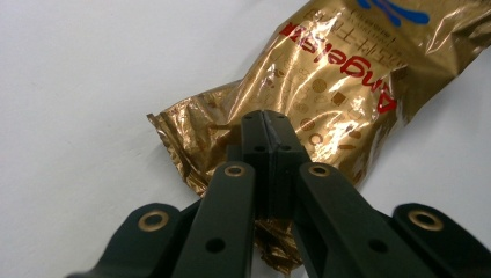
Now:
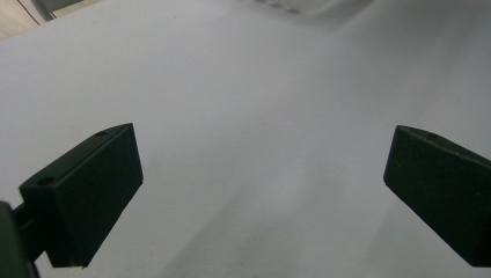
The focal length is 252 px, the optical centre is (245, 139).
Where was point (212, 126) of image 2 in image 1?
[102, 124]
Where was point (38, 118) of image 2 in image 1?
out of view
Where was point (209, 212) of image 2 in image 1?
[90, 251]
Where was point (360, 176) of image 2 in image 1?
hidden
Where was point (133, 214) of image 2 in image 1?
out of view
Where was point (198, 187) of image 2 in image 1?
[77, 214]
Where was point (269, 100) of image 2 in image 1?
[181, 85]
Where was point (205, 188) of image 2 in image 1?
[87, 215]
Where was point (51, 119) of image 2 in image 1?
out of view
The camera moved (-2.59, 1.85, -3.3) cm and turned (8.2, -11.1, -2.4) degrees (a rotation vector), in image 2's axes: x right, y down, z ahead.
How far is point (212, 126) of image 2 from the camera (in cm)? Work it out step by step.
In image 1: (102, 124)
Lens distortion: small
With the camera's turn undone = (102, 124) rotated by (-8.2, 11.1, 2.4) degrees = (161, 155)
Disparity in x = 161 - 212 = -51 px
Pixels from centre = 161 - 245 = -84 px
Depth = (focal length × move right - pixels from centre × move ahead) / disparity = (252 × (-2.59) - (-84) × (-3.3)) / (-51) = (-652.68 - 277.2) / (-51) = -929.88 / (-51) = 18.2 cm
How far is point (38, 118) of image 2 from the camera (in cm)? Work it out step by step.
In image 1: out of view, so can't triangulate
Depth ≈ 19.9 cm
